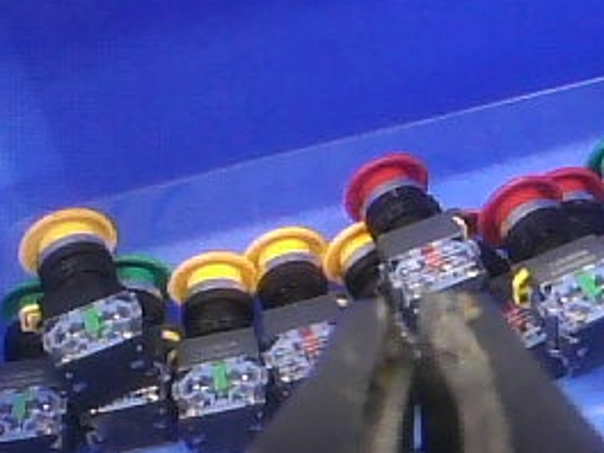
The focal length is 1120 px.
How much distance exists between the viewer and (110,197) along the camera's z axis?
0.57 metres

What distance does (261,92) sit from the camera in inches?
21.36

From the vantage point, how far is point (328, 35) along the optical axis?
0.53 meters

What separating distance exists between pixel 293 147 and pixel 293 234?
0.09 meters

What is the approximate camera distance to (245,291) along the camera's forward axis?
479 mm

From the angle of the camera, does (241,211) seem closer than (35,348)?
No

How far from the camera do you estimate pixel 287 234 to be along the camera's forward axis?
1.593 ft

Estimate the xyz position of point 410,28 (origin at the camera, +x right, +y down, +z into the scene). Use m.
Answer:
(0.052, -0.095, 0.531)

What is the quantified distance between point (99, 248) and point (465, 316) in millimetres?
363

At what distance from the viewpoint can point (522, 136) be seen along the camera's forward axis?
0.55m

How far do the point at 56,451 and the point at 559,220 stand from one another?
21.2cm

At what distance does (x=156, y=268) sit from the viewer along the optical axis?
0.49 meters

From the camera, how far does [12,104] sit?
1.723 feet

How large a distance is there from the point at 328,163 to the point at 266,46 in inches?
2.77

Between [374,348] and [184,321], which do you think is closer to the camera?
[374,348]

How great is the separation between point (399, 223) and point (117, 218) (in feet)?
0.55

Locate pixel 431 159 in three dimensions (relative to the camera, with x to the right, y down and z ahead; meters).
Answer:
(0.064, -0.033, 0.551)

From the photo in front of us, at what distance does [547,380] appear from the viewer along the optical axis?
102 mm

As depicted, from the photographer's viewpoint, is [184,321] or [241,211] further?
[241,211]

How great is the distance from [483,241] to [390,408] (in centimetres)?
36.8

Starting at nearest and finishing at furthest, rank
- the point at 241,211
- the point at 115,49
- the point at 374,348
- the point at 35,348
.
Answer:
the point at 374,348, the point at 35,348, the point at 115,49, the point at 241,211

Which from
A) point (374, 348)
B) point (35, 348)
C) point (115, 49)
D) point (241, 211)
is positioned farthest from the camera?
point (241, 211)

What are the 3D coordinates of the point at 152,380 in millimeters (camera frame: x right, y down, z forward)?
(-57, 58, 447)
